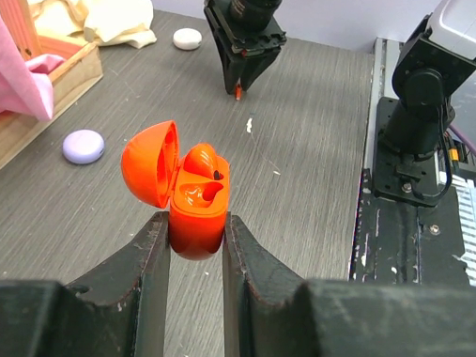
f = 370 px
Q1. To pick up the lilac round disc seen at (82,145), how wide is it across?
A1. 4.6 cm

Q2. ok so the lilac round disc seen at (82,145) and the glossy orange charging case seen at (194,181), which one is further away from the camera in this shot
A2. the lilac round disc

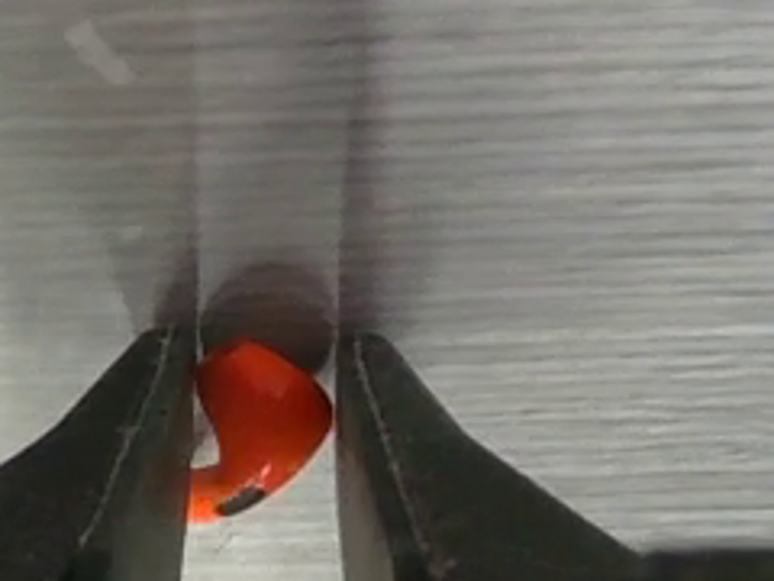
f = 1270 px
Q3. To pick up the orange earbud seen at (272,414), how wide is it across?
A3. 1.3 cm

